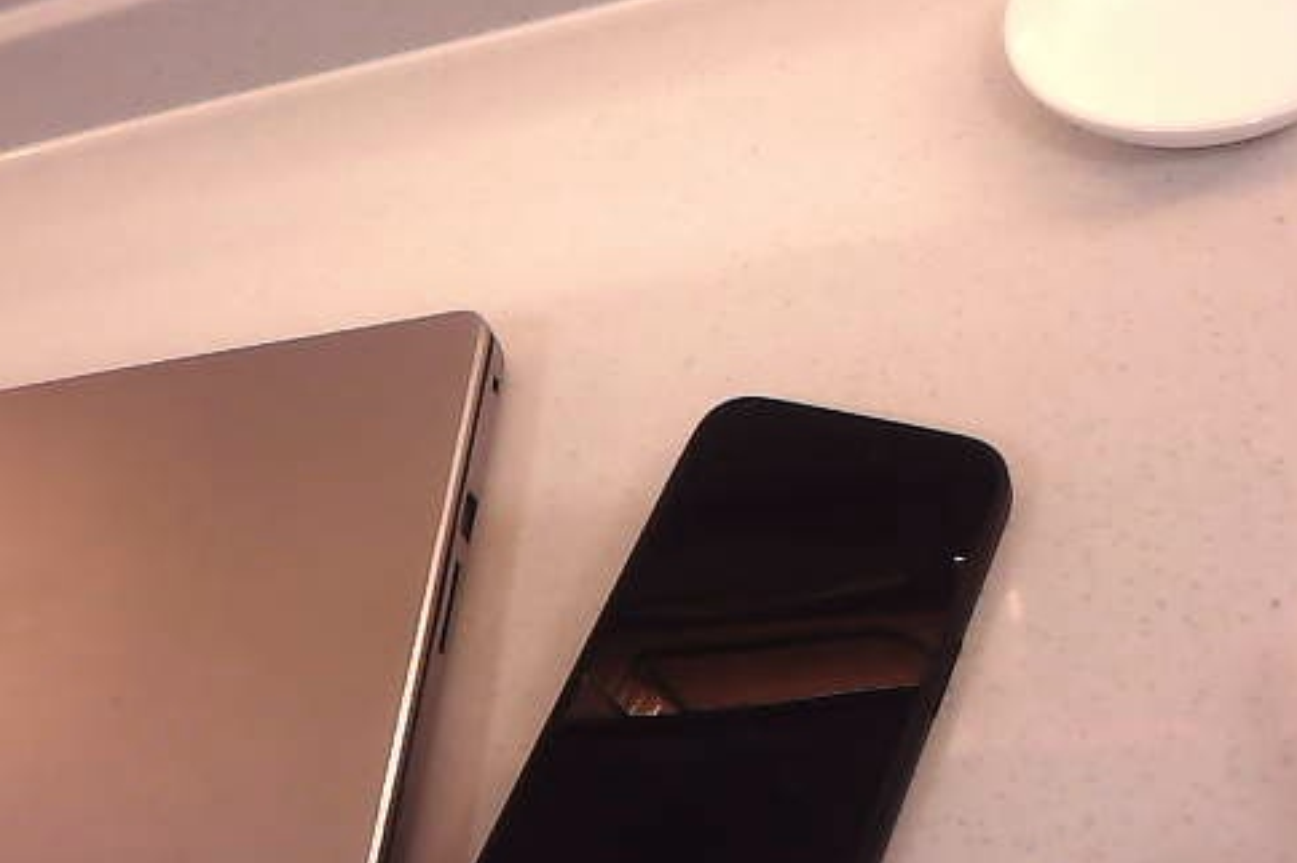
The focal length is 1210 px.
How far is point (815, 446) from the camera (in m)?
0.294
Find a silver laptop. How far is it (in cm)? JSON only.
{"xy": [119, 617], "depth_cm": 32.4}
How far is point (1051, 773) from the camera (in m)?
0.245
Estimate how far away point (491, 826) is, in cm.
27.7
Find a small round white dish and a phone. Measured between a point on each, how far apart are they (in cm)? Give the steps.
Small round white dish: pixel (1196, 14), depth ≈ 34.0 cm
Phone: pixel (722, 765), depth ≈ 25.6 cm
Gap across the image ≈ 23.3 cm
Depth gap = 34.0 − 25.6 = 8.4 cm
Straight-line distance = √(gap across the image² + depth gap²) = √(23.3² + 8.4²) = 24.8 cm
